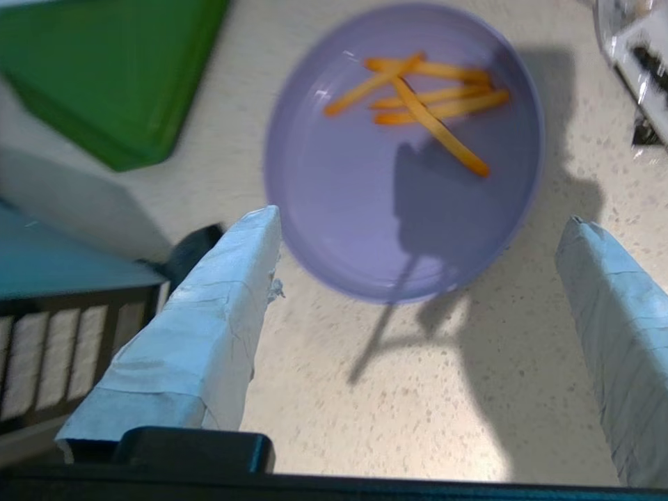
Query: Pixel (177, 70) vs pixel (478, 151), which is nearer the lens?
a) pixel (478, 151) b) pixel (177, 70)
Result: a
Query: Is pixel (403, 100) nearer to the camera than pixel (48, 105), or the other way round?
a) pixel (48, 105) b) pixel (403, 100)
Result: b
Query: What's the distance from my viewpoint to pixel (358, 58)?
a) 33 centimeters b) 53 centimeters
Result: a
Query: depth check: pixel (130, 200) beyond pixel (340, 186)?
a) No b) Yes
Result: b
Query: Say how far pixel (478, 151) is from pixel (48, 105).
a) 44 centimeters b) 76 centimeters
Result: a
